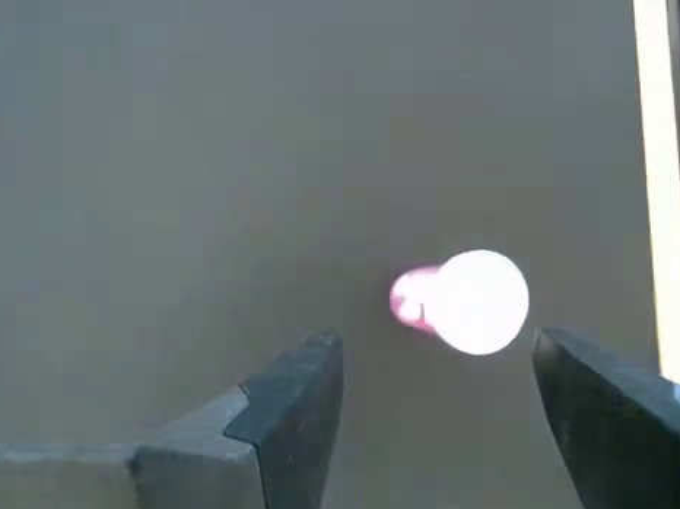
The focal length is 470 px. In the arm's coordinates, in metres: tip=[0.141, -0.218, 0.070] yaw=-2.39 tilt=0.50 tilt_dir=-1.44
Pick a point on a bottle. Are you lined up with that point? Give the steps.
Bottle: at (461, 304)
Spot straight below the gripper: (366, 328)
Error right in the image ≈ 0.010 m
Error up in the image ≈ 0.010 m
Image right, in the arm's axes = (cos(yaw), sin(yaw)) = (cos(-2.39), sin(-2.39)) = (-0.731, -0.683)
Image up, in the arm's axes = (-sin(yaw), cos(yaw)) = (0.683, -0.731)
Move = error right * image right + error up * image up = 0.010 * (-0.731, -0.683) + 0.010 * (0.683, -0.731) = (0.000, -0.014) m
Goal = tip + move = (0.141, -0.218) + (0.000, -0.014) = (0.141, -0.232) m
Distance to move = sqrt(0.000^2 + (-0.014)^2) = 0.014 m
Lined up (within 0.02 m)? 0.014 < 0.02, so yes
